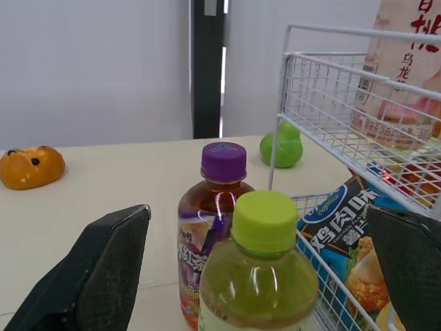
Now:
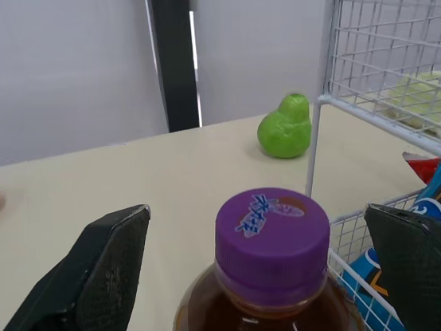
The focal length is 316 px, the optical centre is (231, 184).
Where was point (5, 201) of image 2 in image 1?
[68, 169]
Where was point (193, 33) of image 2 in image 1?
[223, 64]
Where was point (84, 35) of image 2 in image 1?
[139, 57]
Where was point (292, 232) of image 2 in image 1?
[229, 151]
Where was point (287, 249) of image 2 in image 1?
[225, 154]
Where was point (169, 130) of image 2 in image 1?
[194, 137]
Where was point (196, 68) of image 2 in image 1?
[222, 92]
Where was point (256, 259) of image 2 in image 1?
[214, 156]
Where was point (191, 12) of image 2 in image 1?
[224, 48]
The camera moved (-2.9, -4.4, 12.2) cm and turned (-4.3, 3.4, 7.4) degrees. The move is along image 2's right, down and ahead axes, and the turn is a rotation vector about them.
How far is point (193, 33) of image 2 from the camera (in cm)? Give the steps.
Match in image 1: (223, 64)
Lens distortion: small
Without the rotation = (223, 64) rotated by (4.3, -3.4, -7.4) degrees = (186, 39)
Shift in x = 186 - 193 = -7 px, too small to triangulate
Estimated depth ≈ 60.8 cm
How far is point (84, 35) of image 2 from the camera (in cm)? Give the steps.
Match in image 1: (139, 57)
Lens distortion: small
Without the rotation = (139, 57) rotated by (4.3, -3.4, -7.4) degrees = (97, 41)
Shift in x = 97 - 84 = 13 px
Pixels from centre = 97 - 231 = -134 px
Depth = (focal length * move right - pixels from centre * move ahead) / shift = (316 * (-2.9) - (-134) * 12.2) / 13 = (-916.4 - (-1634.8)) / 13 = 718.4 / 13 = 55.3 cm
